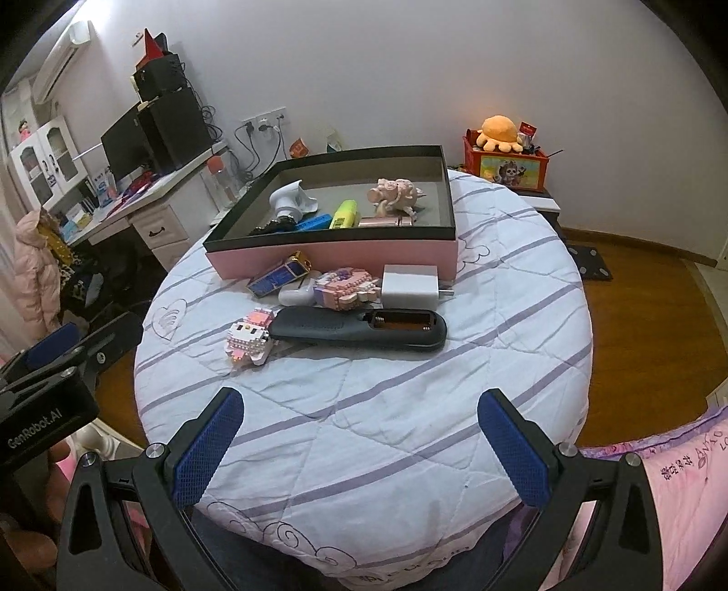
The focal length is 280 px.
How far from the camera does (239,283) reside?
12.37 inches

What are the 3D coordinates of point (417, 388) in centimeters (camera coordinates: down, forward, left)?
(5.5, 19.5, -4.3)

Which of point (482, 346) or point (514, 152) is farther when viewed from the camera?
point (514, 152)

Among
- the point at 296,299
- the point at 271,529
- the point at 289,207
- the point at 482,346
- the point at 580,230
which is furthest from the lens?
the point at 580,230

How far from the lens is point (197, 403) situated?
0.216 m

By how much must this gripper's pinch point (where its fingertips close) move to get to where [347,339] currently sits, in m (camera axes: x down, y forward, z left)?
(-0.015, 0.090, 0.010)

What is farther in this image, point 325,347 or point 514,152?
point 514,152

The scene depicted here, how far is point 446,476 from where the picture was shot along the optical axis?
0.495 feet

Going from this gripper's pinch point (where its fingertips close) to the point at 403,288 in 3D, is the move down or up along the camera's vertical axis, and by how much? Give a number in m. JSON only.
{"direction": "up", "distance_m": 0.056}

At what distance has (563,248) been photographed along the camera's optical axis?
0.861 feet

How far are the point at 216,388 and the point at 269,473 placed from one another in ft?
0.318

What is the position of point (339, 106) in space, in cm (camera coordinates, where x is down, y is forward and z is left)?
(-88.5, 97.2, 8.2)

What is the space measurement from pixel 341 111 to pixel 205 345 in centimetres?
116.6

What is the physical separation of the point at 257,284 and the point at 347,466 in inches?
7.87

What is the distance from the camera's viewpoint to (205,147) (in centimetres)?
102.3

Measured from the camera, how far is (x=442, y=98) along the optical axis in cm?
87.5

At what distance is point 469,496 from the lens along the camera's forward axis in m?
0.140

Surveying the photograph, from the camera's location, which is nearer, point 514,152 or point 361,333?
point 361,333

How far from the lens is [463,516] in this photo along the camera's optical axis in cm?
13.4

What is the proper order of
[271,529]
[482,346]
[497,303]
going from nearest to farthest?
[271,529] → [482,346] → [497,303]

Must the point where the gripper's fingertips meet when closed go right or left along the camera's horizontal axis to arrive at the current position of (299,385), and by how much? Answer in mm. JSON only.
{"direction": "left", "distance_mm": 48}

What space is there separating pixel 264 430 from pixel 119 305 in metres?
1.842

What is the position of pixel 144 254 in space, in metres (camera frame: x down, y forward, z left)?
(-0.460, 1.754, 1.726)

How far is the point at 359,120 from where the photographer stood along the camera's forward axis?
3.341 feet

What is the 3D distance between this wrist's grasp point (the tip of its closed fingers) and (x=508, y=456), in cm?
7.4

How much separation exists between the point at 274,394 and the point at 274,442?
41 mm

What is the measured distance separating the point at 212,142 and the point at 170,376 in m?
1.332
